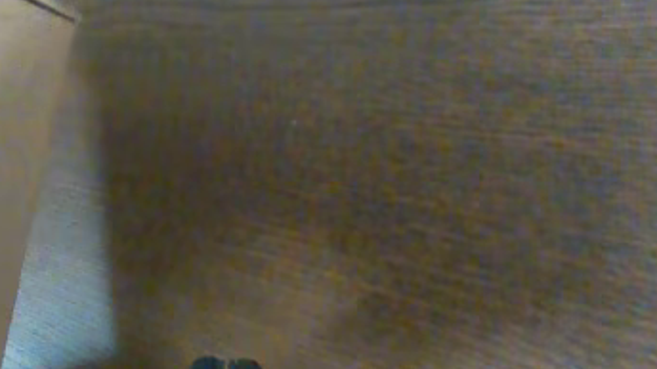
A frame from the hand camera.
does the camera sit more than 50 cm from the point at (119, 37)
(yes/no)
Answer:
no
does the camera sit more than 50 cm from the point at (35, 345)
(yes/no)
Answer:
no
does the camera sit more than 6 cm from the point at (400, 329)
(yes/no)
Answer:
yes
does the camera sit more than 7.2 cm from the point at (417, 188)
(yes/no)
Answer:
yes
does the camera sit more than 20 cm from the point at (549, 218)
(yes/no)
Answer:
no
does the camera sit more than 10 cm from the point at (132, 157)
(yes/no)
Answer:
yes
